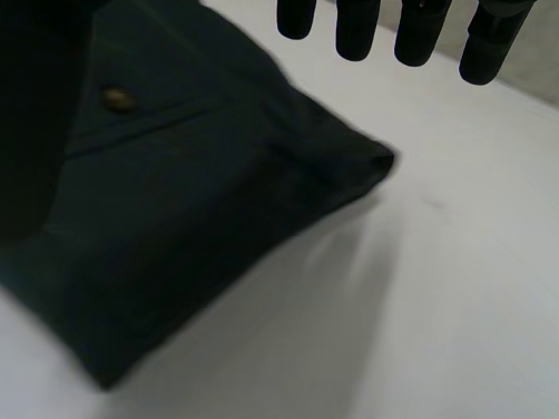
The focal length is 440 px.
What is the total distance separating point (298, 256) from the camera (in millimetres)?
314

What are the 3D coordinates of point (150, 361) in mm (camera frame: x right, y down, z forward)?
(-72, 85, 243)

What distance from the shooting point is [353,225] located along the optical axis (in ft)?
1.146

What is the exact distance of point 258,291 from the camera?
28.8cm

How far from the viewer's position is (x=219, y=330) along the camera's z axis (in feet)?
0.868

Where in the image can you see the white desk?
[455,341]

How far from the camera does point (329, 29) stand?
53.9 cm

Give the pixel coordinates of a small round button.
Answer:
[118,97]

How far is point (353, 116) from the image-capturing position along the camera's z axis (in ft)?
1.443

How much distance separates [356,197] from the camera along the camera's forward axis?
0.373 metres

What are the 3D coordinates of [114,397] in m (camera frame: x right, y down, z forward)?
(-0.087, 0.099, 0.228)

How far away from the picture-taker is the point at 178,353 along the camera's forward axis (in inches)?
9.83

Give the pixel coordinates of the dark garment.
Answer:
(200,206)
